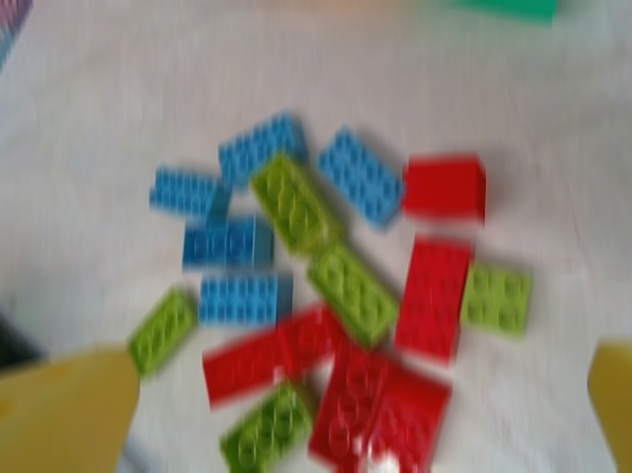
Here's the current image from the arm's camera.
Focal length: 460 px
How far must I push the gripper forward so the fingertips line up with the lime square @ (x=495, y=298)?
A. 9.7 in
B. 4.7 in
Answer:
B.
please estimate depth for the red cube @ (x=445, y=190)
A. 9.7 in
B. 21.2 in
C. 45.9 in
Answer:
A.
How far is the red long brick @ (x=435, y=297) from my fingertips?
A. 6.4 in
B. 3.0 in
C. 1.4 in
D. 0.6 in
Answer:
A.
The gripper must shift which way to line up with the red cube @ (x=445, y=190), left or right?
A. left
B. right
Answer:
B.
